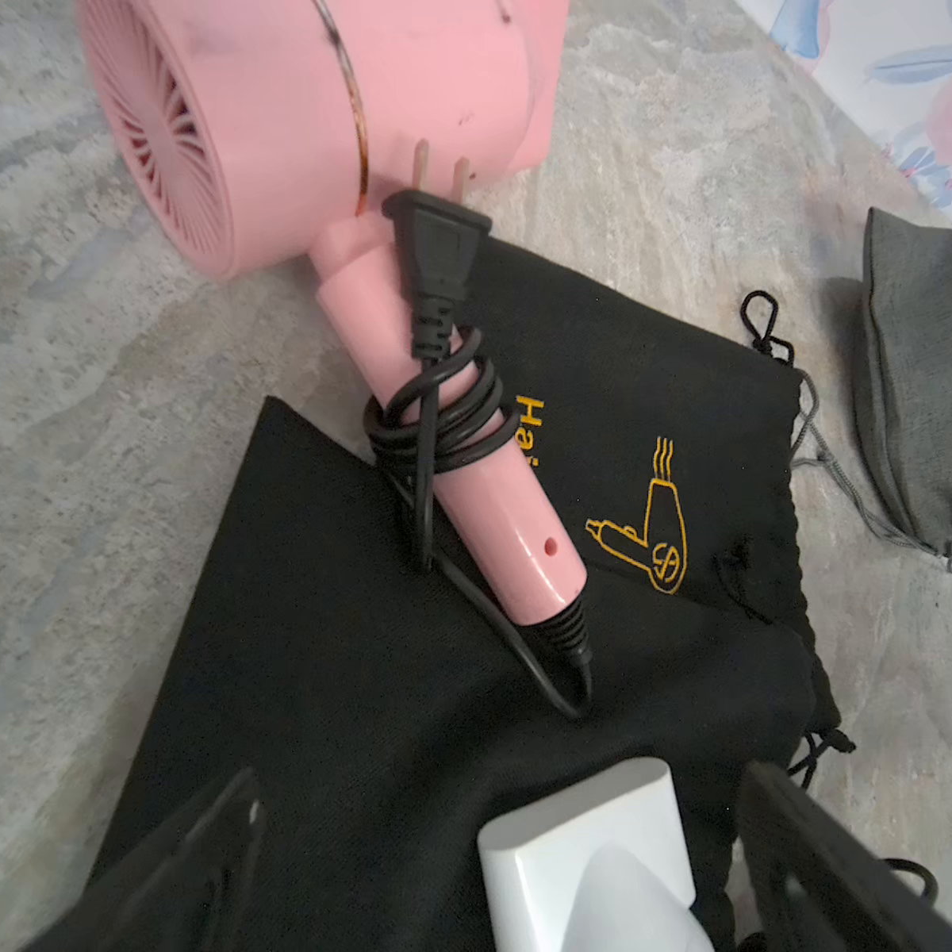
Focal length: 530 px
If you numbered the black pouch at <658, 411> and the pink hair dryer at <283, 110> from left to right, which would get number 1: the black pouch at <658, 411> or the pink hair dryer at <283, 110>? the pink hair dryer
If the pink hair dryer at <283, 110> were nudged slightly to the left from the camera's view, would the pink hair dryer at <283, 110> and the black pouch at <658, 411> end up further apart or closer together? further apart
